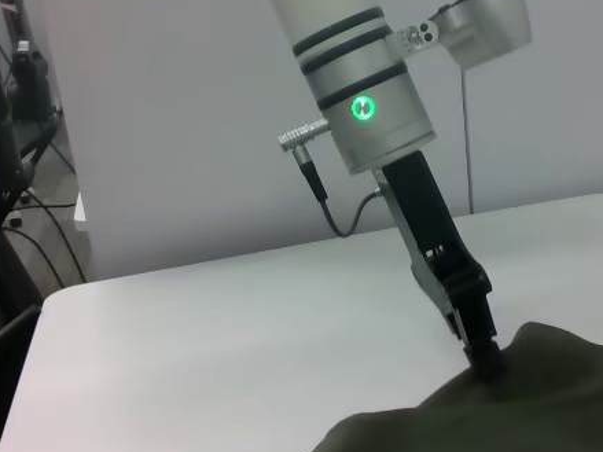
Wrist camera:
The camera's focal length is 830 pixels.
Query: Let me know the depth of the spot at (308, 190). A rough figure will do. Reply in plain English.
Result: The estimated depth of the spot at (308, 190) from the camera is 87 cm.
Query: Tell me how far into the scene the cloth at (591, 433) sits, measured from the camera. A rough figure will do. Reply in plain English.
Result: Along the camera's viewing axis, the cloth at (591, 433) is 47 cm out.
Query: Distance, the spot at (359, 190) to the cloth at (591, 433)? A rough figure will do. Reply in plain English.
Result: distance from the spot at (359, 190) to the cloth at (591, 433) is roughly 45 cm
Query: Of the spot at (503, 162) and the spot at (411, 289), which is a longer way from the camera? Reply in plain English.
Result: Out of the spot at (503, 162) and the spot at (411, 289), the one further from the camera is the spot at (503, 162).
